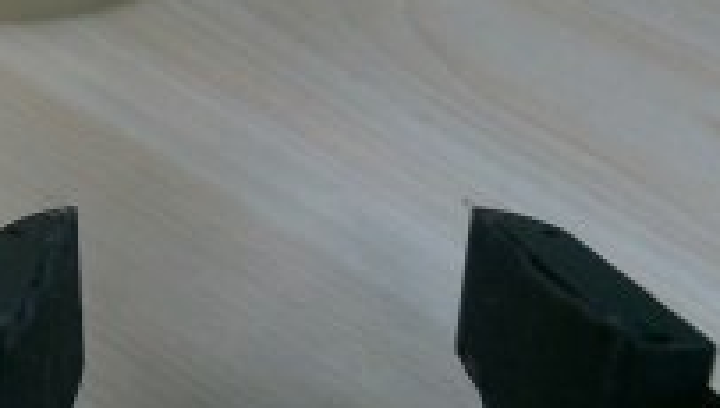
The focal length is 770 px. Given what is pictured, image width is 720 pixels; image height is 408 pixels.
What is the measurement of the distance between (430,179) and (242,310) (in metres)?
0.046

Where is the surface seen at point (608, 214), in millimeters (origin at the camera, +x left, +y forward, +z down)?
(-46, 158, 2)

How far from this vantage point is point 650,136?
6.63 inches

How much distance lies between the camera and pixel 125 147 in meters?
0.144

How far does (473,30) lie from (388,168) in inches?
1.62

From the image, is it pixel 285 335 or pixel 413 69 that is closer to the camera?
pixel 285 335

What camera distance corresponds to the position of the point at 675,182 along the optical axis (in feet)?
0.539

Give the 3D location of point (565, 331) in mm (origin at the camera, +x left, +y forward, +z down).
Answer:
(-20, 83, 13)

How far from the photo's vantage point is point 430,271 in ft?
0.474

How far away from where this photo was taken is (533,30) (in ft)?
0.580

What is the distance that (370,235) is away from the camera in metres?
0.146

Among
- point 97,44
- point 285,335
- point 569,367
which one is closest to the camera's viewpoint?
point 569,367

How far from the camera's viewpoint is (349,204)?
14.8 cm

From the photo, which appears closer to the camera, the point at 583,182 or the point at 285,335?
the point at 285,335

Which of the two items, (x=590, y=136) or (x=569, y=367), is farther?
(x=590, y=136)

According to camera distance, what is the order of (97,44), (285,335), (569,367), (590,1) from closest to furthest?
1. (569,367)
2. (285,335)
3. (97,44)
4. (590,1)

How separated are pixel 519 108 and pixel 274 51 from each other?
0.051 meters

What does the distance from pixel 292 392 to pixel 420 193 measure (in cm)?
4.6

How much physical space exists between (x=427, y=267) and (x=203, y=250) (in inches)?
1.60

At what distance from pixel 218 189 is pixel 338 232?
0.024 m

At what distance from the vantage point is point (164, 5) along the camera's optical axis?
0.532 ft

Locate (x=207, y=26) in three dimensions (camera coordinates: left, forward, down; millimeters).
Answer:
(32, 161, -38)

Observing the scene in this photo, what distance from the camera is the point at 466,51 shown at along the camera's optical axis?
0.560 feet
